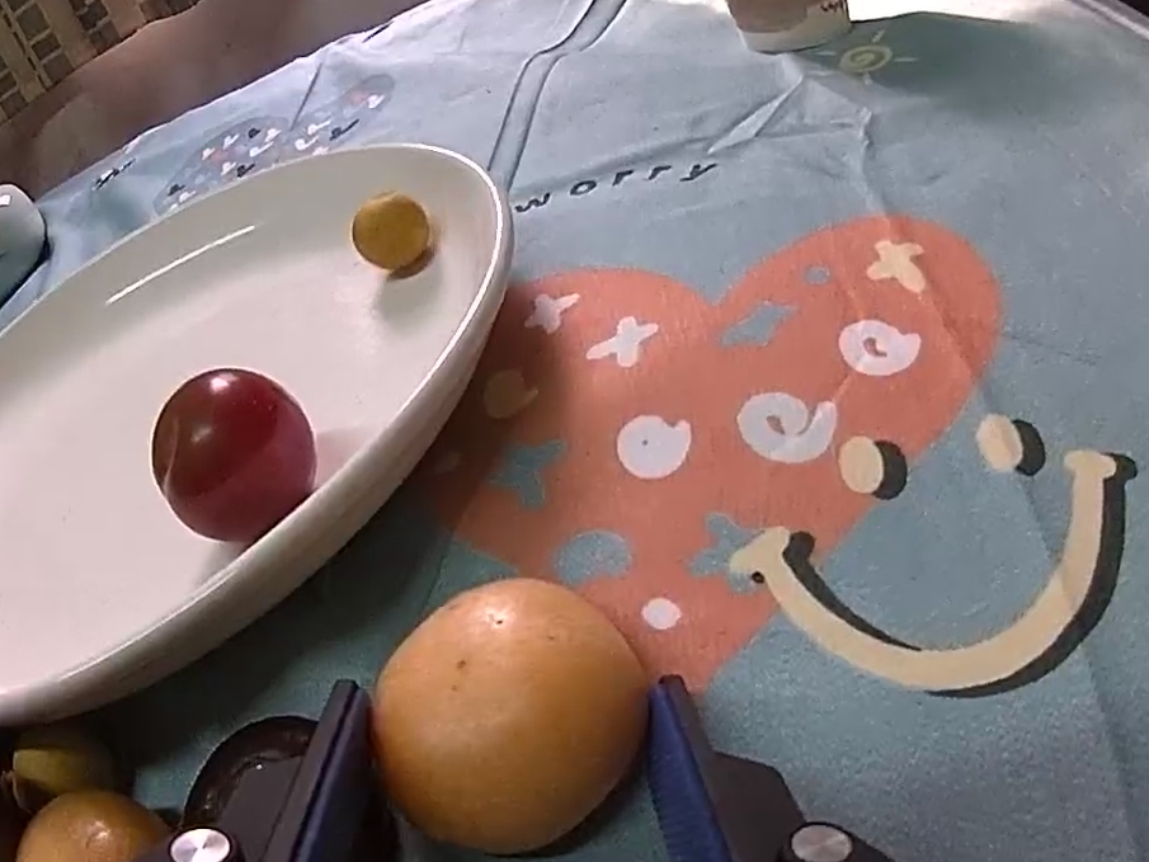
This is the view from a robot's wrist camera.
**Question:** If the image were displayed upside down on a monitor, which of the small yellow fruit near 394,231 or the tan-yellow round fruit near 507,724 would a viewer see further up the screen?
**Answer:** the tan-yellow round fruit

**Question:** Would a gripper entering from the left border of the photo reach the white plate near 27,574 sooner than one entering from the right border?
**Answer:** yes

